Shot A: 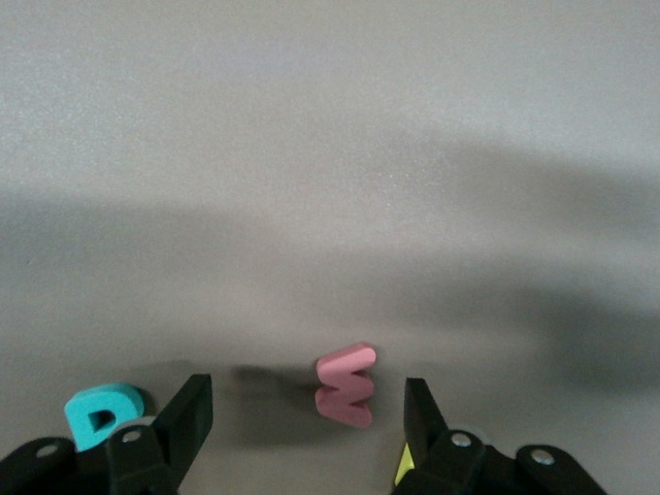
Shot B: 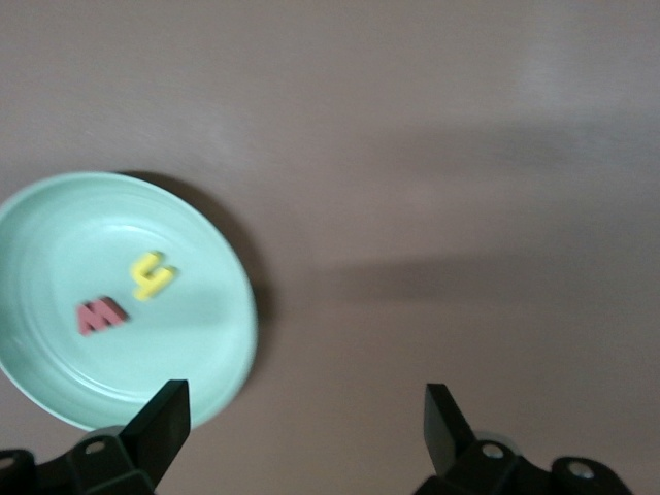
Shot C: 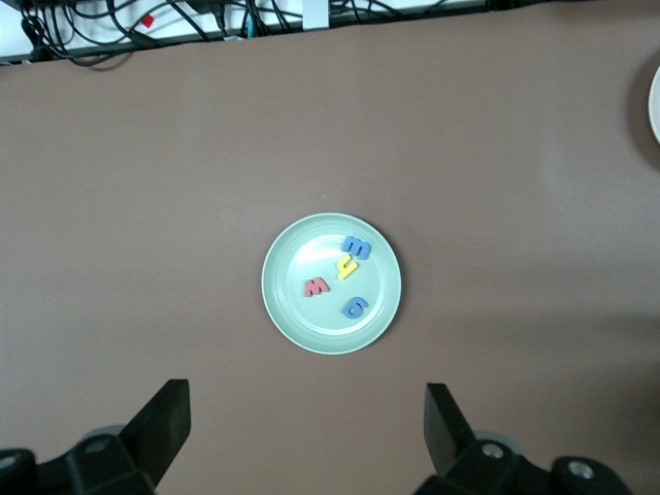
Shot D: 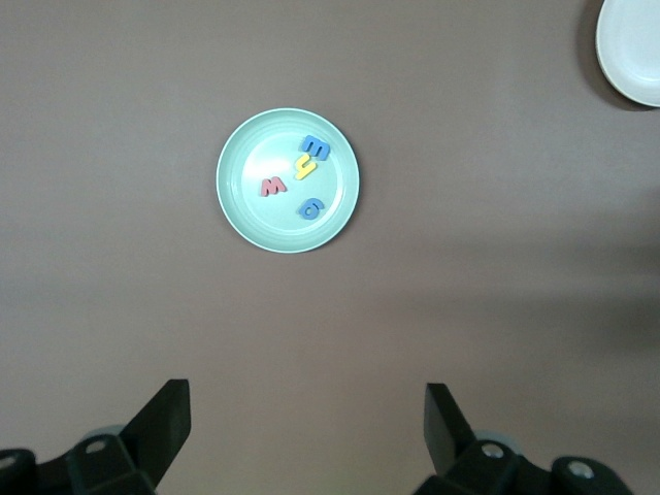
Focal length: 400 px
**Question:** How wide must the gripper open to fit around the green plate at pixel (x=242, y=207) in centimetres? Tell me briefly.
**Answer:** It measures about 20.0 cm.

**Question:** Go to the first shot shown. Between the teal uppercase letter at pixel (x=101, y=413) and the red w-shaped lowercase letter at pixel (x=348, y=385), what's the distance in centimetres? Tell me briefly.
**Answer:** Roughly 9.9 cm in a straight line.

